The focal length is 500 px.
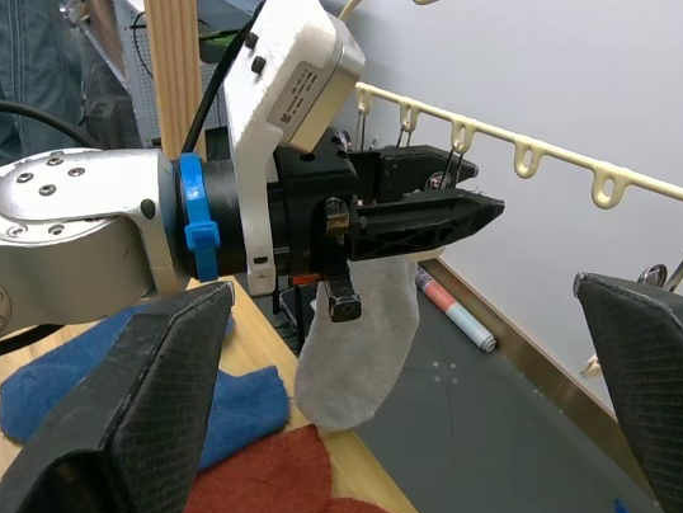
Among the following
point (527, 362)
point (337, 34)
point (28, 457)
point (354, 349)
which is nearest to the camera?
point (28, 457)

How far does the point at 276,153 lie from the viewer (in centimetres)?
18.7

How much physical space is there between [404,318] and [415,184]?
0.103 meters

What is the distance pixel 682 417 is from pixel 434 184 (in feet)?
0.593

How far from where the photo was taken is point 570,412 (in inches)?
43.58

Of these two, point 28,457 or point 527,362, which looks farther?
point 527,362

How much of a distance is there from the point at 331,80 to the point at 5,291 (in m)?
0.137

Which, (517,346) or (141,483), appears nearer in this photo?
(141,483)

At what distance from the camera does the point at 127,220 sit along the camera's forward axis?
17.7 cm

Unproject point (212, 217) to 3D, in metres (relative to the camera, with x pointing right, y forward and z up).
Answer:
(-0.048, 0.186, 0.014)

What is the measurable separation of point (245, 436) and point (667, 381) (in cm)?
31.6

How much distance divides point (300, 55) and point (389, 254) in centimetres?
9.6

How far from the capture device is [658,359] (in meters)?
0.076

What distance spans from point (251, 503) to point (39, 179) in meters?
0.233

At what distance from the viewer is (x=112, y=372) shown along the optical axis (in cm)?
6.9

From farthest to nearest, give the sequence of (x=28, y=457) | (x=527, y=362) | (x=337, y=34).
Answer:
(x=527, y=362) → (x=337, y=34) → (x=28, y=457)

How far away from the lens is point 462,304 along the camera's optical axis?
4.293 ft

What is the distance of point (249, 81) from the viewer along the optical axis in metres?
0.165

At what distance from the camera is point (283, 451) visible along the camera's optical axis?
0.342m

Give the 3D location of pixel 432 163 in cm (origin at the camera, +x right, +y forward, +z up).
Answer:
(4.5, 23.8, 4.6)

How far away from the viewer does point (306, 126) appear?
0.542ft

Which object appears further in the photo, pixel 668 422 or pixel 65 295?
pixel 65 295

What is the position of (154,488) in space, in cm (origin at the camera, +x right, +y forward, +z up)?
(-2.6, 6.9, -3.2)
